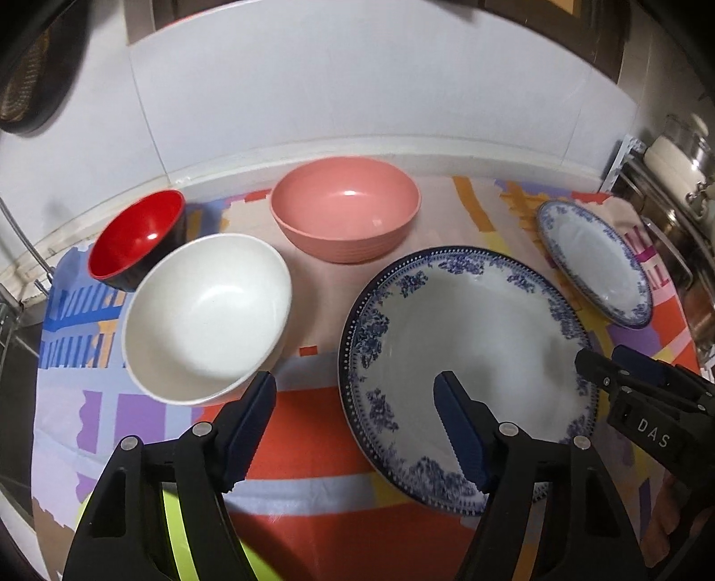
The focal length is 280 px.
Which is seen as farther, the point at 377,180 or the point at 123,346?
the point at 377,180

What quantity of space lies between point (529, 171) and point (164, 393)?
467 mm

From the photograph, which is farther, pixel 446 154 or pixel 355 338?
pixel 446 154

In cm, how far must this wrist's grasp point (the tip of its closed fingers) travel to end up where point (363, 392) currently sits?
3.6

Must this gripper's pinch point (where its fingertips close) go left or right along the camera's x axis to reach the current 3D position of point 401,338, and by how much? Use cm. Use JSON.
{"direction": "right", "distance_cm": 3.2}

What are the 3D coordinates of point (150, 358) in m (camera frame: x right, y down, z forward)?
(-0.137, 0.037, 0.145)

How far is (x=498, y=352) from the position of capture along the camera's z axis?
0.602 ft

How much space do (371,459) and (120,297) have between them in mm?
286

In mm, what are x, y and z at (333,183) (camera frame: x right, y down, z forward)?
(-21, -116, 249)

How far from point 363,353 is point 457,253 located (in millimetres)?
123

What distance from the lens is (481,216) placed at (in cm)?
27.3

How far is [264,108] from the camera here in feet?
0.715

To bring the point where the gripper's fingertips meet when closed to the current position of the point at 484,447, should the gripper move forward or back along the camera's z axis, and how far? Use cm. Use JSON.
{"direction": "back", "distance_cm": 6.6}

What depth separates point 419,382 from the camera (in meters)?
0.170

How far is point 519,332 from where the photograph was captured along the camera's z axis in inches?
7.52

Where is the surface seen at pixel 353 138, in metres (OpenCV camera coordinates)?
(-0.001, -0.183, 0.266)

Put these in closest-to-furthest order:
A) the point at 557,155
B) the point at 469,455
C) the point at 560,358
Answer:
the point at 469,455
the point at 560,358
the point at 557,155

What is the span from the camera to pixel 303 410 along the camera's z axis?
0.164 m

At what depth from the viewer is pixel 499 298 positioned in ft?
0.685

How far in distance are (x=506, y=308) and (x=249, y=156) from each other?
0.301m

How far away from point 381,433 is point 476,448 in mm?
87

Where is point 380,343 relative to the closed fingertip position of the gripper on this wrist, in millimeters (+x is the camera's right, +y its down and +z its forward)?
(17, -9, 51)

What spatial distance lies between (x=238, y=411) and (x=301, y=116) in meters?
0.279

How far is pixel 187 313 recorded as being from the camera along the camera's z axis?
18.4cm

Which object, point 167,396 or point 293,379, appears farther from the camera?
point 293,379

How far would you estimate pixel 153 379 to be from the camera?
0.130 metres

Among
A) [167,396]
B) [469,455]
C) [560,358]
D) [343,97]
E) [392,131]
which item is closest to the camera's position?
[469,455]
